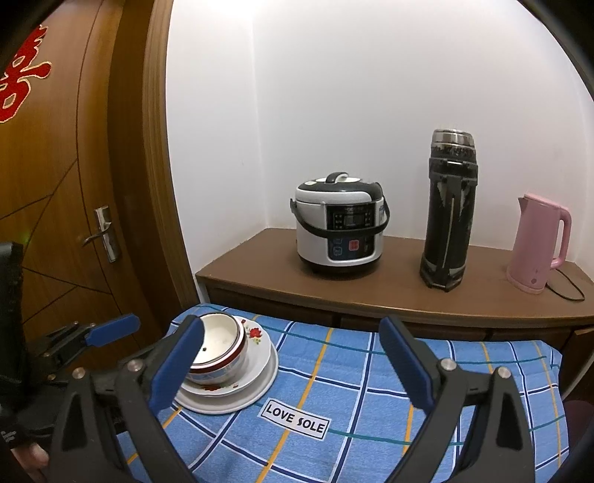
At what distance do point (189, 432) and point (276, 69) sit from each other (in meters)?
1.002

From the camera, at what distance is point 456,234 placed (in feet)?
1.161

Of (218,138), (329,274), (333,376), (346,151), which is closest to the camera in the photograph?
(333,376)

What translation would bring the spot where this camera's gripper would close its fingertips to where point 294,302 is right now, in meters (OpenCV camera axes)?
(0.009, 0.064, 0.336)

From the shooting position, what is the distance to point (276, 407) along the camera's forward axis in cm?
26.6

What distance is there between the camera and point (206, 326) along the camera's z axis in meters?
0.331

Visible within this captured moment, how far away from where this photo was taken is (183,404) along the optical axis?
0.835 feet

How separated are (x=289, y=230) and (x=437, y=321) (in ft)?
1.982

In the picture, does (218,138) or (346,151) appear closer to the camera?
(218,138)

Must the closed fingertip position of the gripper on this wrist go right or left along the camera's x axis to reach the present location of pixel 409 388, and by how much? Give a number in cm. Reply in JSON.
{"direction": "right", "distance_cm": 4.7}

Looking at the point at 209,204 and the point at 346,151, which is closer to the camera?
the point at 209,204

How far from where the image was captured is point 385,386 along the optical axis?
10.86 inches

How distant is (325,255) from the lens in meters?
0.474

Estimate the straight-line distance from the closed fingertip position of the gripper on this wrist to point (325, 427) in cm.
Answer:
22.1

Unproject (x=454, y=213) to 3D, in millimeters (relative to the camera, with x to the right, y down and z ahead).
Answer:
(303, -76, 334)

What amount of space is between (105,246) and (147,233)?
16.5cm

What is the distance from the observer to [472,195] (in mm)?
333

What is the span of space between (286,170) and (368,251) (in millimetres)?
461

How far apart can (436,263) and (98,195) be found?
0.833 metres

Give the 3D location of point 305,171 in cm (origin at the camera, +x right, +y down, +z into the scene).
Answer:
(5.4, -28.7, 75.0)

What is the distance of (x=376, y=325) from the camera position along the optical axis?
0.410m

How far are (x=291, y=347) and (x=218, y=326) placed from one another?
0.135 m

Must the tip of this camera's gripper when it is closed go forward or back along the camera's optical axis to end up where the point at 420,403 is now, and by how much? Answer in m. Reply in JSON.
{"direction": "back", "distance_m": 0.070}

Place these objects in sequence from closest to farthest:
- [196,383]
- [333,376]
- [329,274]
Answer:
[196,383] < [333,376] < [329,274]

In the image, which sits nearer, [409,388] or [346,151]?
[409,388]

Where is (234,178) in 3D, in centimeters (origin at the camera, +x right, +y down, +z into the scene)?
(-17.3, -23.6, 66.6)

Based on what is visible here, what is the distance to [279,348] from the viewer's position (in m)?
0.379
